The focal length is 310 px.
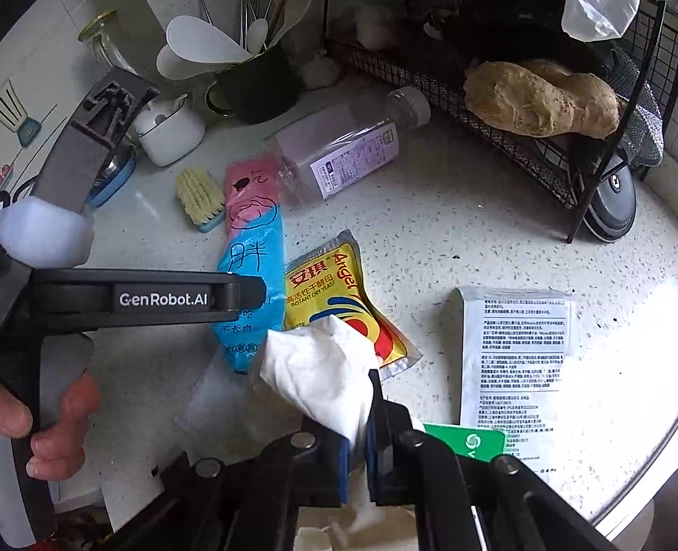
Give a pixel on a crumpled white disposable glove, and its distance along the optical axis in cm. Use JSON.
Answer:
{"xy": [322, 370], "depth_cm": 8.7}

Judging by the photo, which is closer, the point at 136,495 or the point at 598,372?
the point at 598,372

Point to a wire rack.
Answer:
(490, 144)

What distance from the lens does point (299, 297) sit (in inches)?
7.14

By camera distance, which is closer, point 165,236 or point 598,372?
point 598,372

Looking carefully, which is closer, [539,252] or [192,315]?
[192,315]

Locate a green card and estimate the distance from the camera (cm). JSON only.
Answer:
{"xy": [472, 444], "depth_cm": 9.8}

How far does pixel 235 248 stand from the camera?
201 millimetres

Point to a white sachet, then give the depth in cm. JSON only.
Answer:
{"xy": [517, 355], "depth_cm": 12.5}

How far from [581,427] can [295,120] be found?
0.372m

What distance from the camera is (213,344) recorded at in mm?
190

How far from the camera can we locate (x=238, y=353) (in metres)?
0.161

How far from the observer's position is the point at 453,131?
23.4 centimetres

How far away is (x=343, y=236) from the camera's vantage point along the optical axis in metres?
0.197

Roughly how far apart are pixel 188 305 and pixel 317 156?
135 mm

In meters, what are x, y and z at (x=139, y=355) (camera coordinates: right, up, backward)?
(-0.164, -0.061, -0.204)

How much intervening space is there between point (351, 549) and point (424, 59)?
33.5cm

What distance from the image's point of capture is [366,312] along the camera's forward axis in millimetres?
161

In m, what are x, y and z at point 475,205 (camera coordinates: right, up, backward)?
(0.093, 0.049, -0.190)

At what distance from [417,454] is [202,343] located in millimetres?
174

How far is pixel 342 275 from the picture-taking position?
18.0cm
